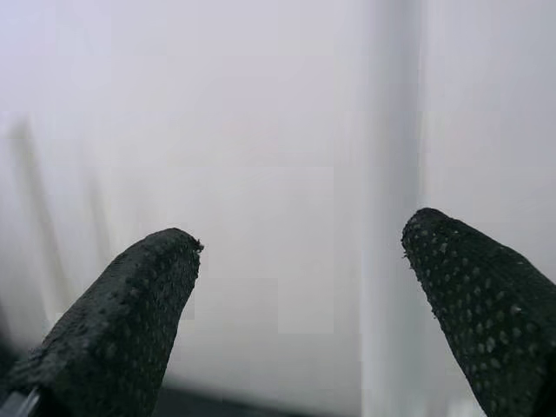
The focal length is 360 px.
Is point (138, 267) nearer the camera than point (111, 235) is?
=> yes
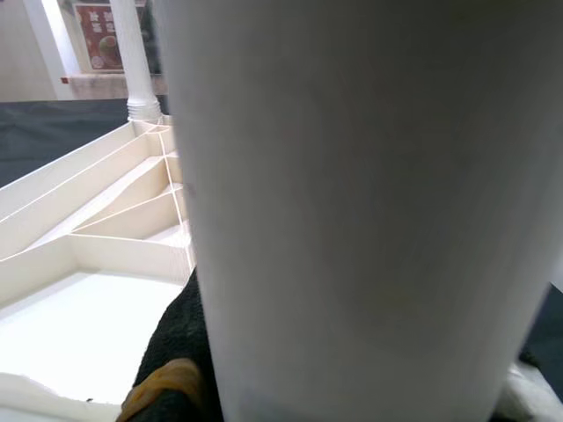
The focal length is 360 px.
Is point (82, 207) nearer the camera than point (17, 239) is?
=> no
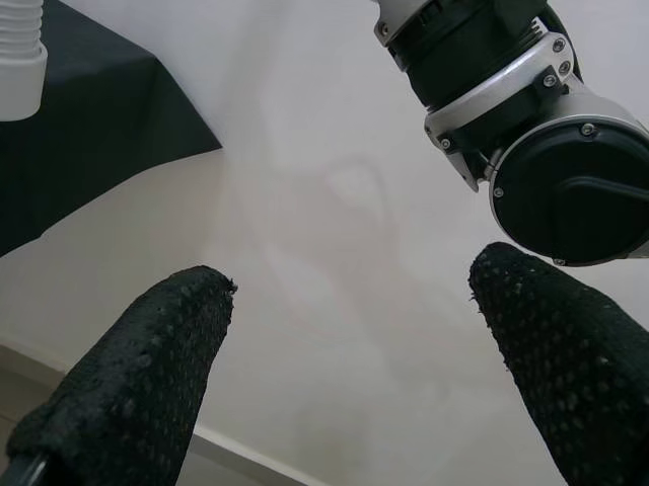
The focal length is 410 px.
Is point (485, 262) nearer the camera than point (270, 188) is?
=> yes
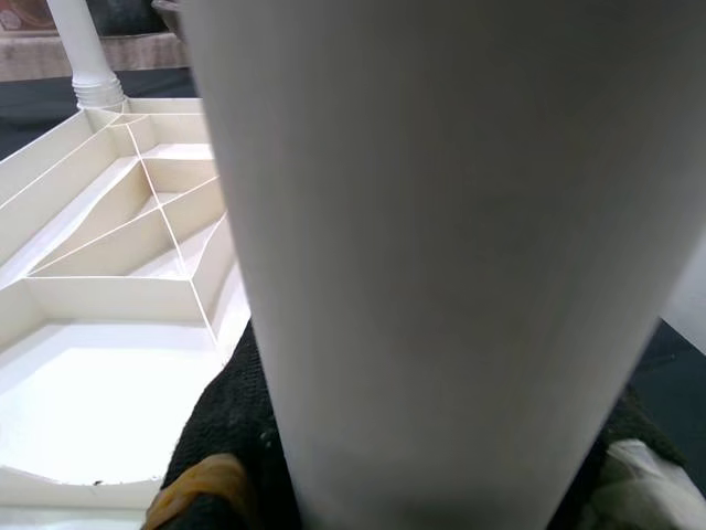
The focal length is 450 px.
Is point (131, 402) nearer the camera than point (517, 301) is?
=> no
